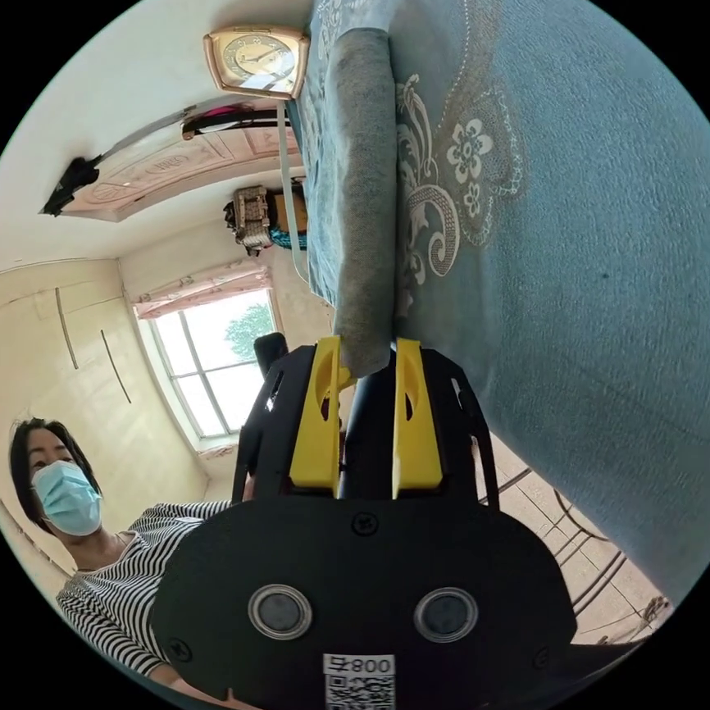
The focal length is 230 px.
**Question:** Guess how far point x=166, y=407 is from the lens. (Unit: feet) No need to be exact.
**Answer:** 11ft.

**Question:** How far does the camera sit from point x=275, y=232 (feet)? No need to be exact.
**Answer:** It's 7ft away.

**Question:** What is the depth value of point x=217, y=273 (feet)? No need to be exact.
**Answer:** It's about 9ft away.

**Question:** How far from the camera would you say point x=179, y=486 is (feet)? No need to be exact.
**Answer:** 10ft.

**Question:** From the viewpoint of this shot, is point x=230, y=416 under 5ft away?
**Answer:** No

